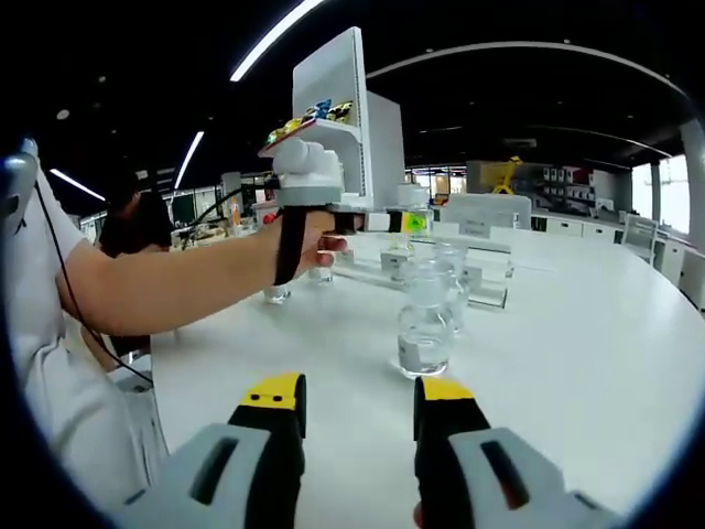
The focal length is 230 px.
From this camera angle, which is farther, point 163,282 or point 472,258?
point 472,258

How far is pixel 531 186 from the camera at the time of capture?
3.958 m

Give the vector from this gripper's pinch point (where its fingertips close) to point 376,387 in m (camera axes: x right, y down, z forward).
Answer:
(0.000, 0.041, 0.039)

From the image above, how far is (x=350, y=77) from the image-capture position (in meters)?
1.032

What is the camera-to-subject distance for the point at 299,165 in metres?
0.219

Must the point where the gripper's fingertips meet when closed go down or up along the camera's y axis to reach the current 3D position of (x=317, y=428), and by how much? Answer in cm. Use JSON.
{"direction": "down", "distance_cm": 5.5}

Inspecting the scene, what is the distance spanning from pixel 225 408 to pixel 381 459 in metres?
0.125

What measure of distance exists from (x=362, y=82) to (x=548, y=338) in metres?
1.447

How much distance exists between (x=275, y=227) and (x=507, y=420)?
265 millimetres

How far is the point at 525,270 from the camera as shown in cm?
38.5

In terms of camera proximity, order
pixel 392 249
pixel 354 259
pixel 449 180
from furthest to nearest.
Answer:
pixel 449 180 > pixel 354 259 > pixel 392 249

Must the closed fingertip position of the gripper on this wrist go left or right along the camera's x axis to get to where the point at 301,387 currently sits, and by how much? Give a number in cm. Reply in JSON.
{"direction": "left", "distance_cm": 3.7}

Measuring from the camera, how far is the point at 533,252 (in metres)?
0.502

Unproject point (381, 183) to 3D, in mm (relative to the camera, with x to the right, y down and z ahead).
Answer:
(281, -1157, 3139)

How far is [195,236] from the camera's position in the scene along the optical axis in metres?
1.024

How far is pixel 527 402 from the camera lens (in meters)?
0.119

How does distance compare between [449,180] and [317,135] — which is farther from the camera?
[449,180]

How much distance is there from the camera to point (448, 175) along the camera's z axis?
15.902 feet

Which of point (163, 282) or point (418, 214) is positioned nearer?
point (163, 282)

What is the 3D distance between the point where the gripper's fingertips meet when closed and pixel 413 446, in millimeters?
64

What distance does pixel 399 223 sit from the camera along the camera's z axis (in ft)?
0.917

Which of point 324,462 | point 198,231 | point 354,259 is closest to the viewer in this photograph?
point 324,462

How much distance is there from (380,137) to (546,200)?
390.8 cm

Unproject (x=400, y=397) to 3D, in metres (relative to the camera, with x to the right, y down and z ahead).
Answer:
(0.029, 0.099, 0.153)

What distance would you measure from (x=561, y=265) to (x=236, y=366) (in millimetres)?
630

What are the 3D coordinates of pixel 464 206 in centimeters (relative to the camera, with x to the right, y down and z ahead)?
(52.0, -29.8, 107.5)

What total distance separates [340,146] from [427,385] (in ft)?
4.344
